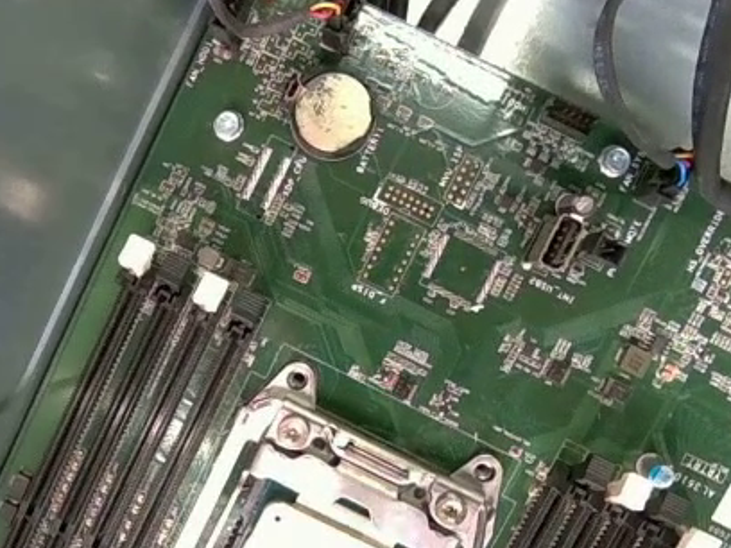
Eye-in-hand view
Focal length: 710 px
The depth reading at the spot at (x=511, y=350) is 0.192 metres.
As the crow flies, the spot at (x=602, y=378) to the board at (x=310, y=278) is 0.082 metres.
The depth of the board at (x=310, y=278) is 0.189 metres.
